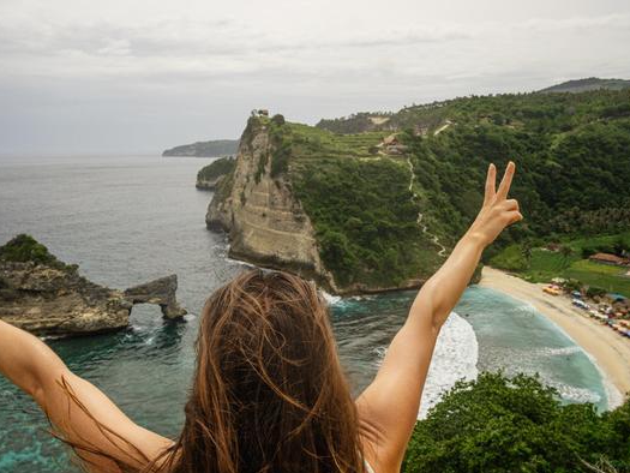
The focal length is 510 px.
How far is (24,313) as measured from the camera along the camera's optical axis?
30.7 metres

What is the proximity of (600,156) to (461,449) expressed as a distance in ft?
231

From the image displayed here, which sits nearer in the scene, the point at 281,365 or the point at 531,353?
the point at 281,365

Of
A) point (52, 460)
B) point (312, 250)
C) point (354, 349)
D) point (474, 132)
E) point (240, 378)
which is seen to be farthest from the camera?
point (474, 132)

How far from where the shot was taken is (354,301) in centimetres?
4065

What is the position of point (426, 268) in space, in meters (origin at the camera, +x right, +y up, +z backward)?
(9.52, -2.77, -44.83)

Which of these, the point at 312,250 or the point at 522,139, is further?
the point at 522,139

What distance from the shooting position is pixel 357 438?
1.65 metres

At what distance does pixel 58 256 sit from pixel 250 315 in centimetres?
5442

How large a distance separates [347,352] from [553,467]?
1745cm

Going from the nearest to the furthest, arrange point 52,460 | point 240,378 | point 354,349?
point 240,378, point 52,460, point 354,349

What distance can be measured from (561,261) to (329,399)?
55385mm

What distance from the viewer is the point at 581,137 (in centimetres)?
7424

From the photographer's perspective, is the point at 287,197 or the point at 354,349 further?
the point at 287,197

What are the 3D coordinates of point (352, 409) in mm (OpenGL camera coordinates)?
(121, -572, -1684)

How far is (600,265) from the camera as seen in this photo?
4964 cm

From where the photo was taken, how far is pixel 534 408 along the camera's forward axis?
56.5 feet

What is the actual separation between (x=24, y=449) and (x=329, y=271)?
27.5 m

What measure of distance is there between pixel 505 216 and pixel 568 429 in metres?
14.4

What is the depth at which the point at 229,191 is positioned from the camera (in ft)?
220

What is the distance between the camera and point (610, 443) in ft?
45.8

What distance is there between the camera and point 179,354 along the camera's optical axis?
2964 centimetres

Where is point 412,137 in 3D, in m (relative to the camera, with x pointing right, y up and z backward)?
(11.43, 11.70, -62.39)
